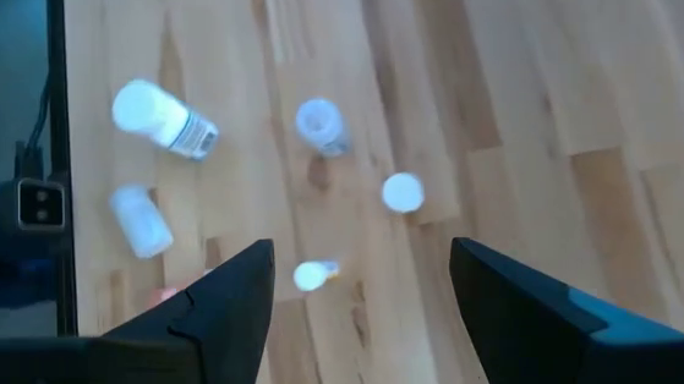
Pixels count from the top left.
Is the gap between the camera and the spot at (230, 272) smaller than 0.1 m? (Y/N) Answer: Y
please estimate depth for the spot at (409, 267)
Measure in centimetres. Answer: 32.3 cm
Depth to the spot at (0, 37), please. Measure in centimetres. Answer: 159.4 cm
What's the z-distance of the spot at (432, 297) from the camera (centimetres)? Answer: 31.7 cm
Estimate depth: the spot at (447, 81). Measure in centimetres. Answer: 34.0 cm
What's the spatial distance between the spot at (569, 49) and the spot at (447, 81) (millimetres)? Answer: 100 mm
